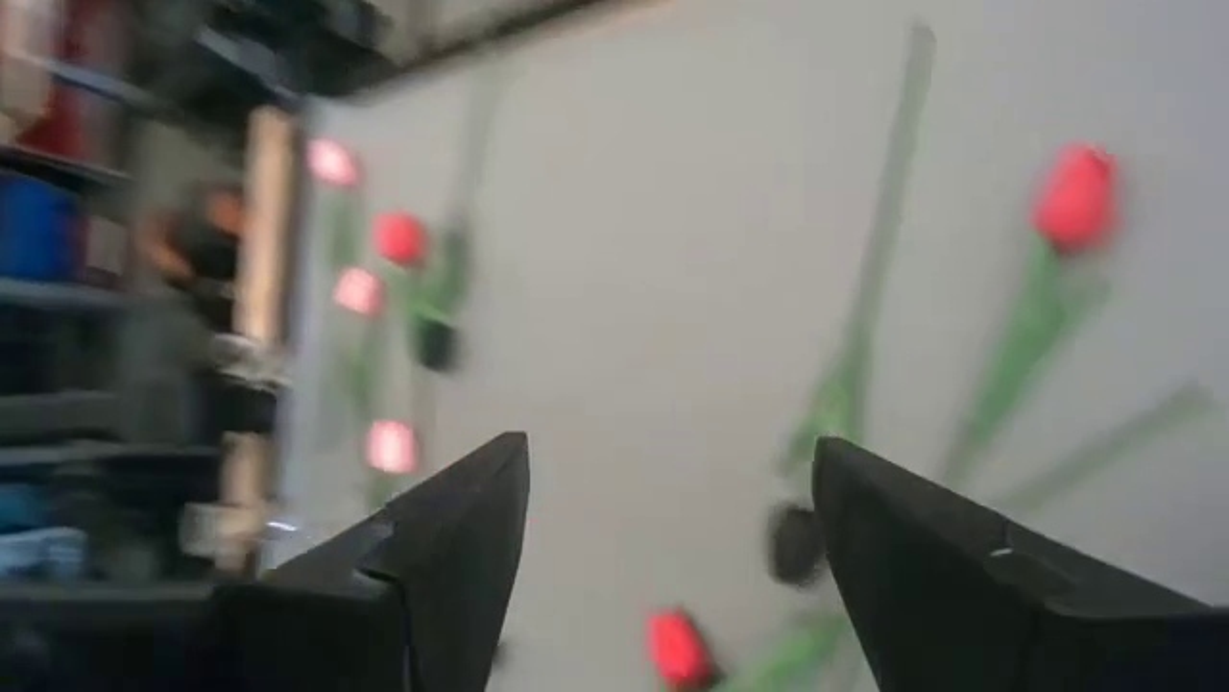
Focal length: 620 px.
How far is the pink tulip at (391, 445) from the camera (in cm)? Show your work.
Physical span: about 4.7 cm
Edge pixels: (391, 421), (391, 471)
Span in the image = 471 - 421 = 50 px
Depth = focal length * physical span / span in the image = 620 * 4.7 / 50 = 58.3 cm
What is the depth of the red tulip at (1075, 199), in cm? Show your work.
Physical span: about 5.1 cm
Edge pixels: (1075, 147), (1075, 250)
Span in the image = 250 - 147 = 103 px
Depth = focal length * physical span / span in the image = 620 * 5.1 / 103 = 30.7 cm
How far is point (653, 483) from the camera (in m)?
0.438
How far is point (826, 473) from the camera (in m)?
0.101
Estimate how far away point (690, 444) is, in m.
0.423
